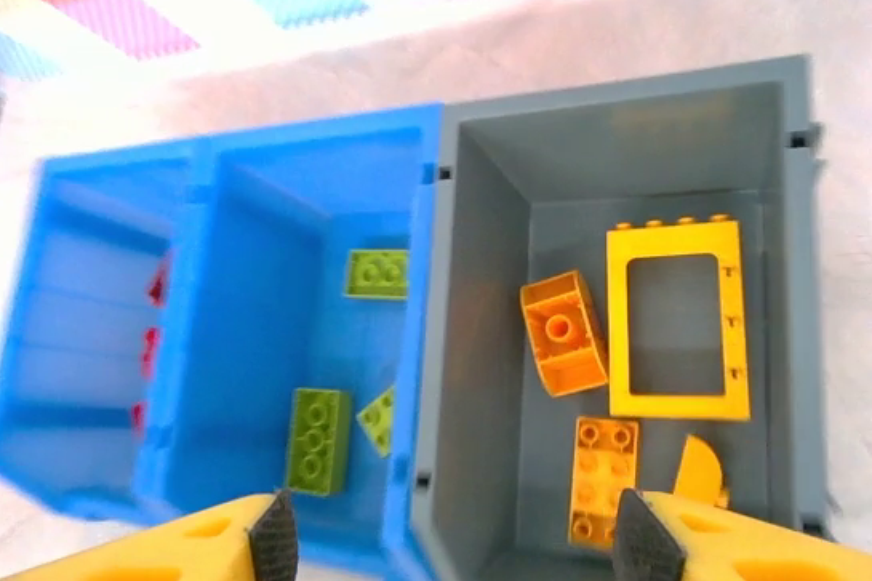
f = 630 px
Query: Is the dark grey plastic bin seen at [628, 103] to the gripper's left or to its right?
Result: right
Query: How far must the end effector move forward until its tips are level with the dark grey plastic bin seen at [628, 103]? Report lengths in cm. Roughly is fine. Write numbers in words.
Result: twenty centimetres
